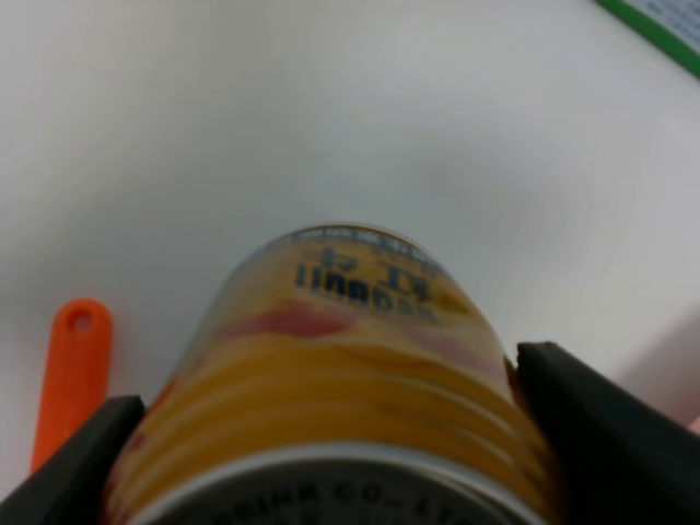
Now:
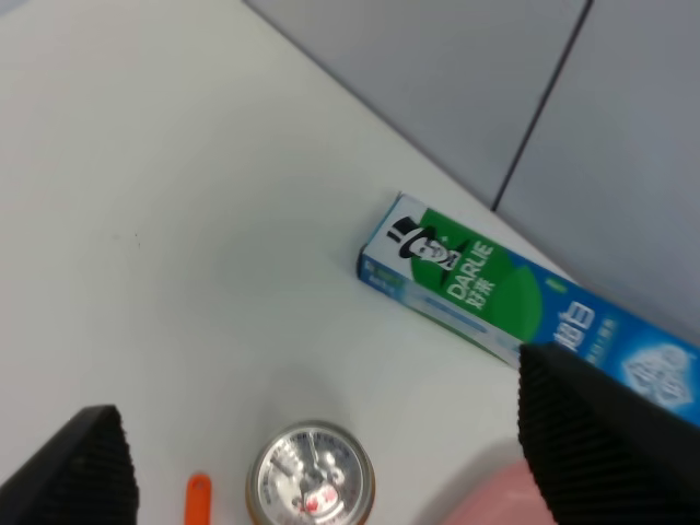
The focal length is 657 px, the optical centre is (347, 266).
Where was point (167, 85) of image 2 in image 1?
out of view
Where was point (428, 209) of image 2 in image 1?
out of view
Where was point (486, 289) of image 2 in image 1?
out of view
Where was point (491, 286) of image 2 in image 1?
out of view
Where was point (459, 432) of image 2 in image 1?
[665, 258]
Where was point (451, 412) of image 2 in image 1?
[649, 217]
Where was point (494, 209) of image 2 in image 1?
out of view
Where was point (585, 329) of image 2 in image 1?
out of view
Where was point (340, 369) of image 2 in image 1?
[422, 106]
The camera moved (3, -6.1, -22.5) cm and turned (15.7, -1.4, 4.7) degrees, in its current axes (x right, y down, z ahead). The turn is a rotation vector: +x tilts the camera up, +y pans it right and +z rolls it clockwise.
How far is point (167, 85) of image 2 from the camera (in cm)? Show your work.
In image 1: out of view, so can't triangulate
Estimated depth ≈ 53.2 cm
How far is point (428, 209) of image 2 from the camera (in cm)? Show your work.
In image 1: out of view, so can't triangulate
Estimated depth ≈ 44.1 cm
